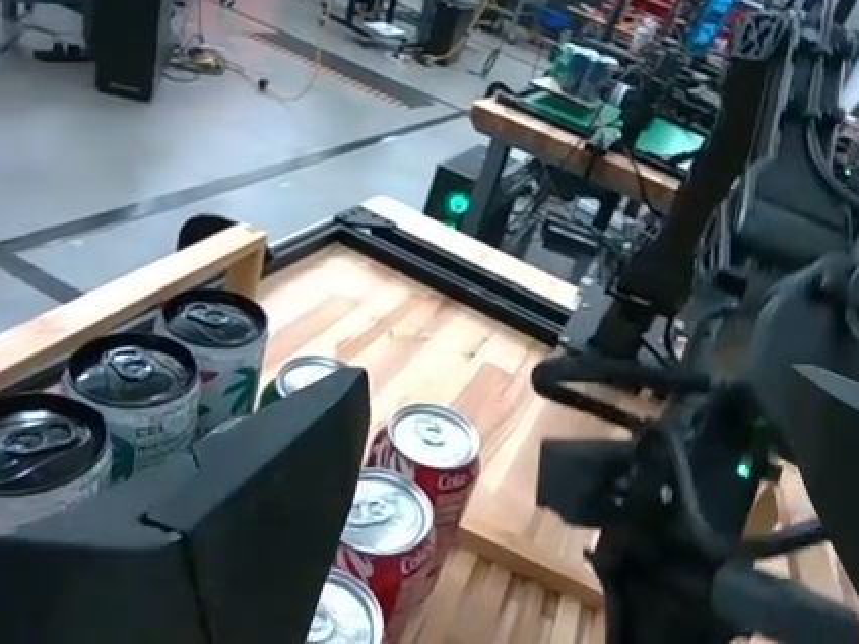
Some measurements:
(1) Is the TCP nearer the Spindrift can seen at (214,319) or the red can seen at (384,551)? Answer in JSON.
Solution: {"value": "red can"}
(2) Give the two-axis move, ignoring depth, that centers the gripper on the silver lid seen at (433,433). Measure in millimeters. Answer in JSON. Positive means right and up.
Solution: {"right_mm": -64, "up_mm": -163}
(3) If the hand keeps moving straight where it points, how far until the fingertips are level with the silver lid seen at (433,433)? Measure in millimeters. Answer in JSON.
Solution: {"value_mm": 242}
